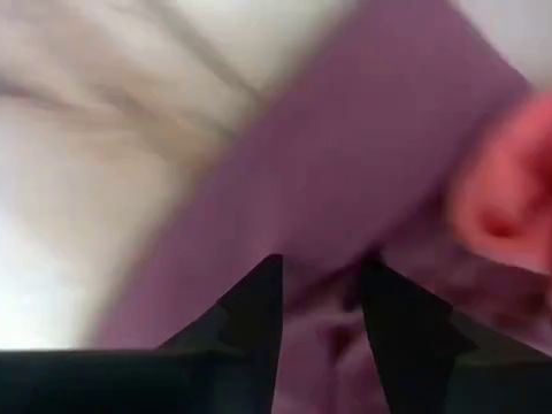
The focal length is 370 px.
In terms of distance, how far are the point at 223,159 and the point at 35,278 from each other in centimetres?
6.9

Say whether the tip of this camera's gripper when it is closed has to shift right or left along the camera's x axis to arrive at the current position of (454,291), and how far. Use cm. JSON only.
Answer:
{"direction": "right", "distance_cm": 3.8}

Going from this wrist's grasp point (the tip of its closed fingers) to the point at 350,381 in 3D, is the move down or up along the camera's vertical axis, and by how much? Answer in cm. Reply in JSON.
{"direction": "down", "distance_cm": 3.6}

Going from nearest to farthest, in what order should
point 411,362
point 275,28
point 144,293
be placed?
point 411,362
point 275,28
point 144,293

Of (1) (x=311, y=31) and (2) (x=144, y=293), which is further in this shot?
(2) (x=144, y=293)

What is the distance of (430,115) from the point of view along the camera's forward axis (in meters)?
0.099

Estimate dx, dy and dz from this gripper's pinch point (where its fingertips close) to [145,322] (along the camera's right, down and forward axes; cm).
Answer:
(-5.6, 1.8, 1.1)

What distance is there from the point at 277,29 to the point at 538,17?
0.226 feet

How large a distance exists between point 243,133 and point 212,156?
0.011 m

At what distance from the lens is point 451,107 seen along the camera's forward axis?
99 mm

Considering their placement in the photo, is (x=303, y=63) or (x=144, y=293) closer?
(x=303, y=63)

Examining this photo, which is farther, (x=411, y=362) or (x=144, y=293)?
(x=144, y=293)

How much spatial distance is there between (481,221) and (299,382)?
0.248 feet

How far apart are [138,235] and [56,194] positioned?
0.025 metres

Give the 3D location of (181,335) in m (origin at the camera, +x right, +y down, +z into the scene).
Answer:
(-0.016, 0.022, 0.063)

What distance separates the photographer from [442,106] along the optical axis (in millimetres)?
99

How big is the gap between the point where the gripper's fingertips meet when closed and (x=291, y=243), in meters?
0.013

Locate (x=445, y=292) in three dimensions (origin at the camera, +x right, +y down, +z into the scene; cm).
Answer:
(5.0, 2.5, 10.8)

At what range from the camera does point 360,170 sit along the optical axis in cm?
10.4

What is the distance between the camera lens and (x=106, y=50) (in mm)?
94

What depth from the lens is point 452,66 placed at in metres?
0.096

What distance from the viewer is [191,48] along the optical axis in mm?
94

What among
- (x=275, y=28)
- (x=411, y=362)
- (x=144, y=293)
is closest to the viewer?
(x=411, y=362)

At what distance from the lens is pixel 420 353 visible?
6.7cm

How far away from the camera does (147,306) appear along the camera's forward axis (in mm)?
118

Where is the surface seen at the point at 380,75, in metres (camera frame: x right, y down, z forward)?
(0.027, -0.034, 0.096)
